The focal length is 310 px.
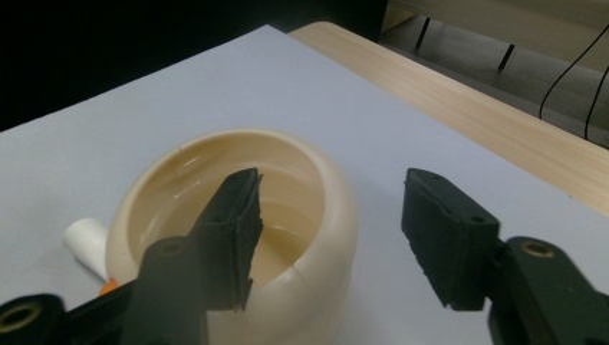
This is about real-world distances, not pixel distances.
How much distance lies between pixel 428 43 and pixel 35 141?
6.024ft

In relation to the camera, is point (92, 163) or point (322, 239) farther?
point (92, 163)

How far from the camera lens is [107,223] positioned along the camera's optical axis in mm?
237

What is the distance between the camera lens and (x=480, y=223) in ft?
0.225

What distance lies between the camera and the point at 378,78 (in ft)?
1.238

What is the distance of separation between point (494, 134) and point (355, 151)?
0.487 feet

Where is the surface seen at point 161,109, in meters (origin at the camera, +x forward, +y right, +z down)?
(0.328, -0.150, -0.065)

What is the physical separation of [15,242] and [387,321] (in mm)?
270

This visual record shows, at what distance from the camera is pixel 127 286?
0.066 m

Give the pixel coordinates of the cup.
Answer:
(316,216)

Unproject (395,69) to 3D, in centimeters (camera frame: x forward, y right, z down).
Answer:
(38.7, 11.4, -12.7)

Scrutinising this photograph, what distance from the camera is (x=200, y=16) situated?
0.645 meters

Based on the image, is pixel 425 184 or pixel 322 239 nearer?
pixel 425 184

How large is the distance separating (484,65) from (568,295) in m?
1.816

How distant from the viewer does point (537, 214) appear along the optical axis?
0.723 feet

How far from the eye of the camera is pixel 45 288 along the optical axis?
0.206 m

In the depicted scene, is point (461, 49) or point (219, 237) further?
point (461, 49)

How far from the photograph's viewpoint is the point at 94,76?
1.836 ft
